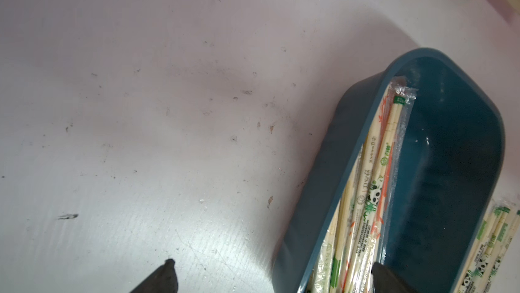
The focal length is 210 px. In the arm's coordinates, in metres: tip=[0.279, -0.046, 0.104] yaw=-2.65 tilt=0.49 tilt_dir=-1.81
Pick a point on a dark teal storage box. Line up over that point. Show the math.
Dark teal storage box: pixel (452, 153)
Spot straight below the gripper: (236, 210)
Error right in the picture ≈ 0.233 m
Error up in the picture ≈ 0.043 m
Picture right, in the arm's axes = (cos(yaw), sin(yaw)) = (cos(-2.65), sin(-2.65)) = (-0.882, -0.472)
Picture up, in the arm's axes = (-sin(yaw), cos(yaw)) = (0.472, -0.882)
Move = error right × picture right + error up × picture up = 0.233 × (-0.882, -0.472) + 0.043 × (0.472, -0.882) = (-0.185, -0.148) m
Target = tip + move = (0.279, -0.046) + (-0.185, -0.148) = (0.094, -0.194) m
Length of the move = √((-0.185)² + (-0.148)²) = 0.237 m
Lined up to begin with (within 0.02 m)? 0.237 ≥ 0.02, so no
